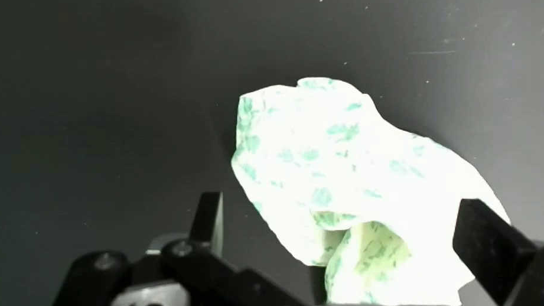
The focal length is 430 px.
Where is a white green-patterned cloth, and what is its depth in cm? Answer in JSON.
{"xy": [355, 186], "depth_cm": 24.1}
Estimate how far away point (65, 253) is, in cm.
38.1
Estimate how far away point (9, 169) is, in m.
0.37
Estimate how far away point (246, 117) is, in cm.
30.2
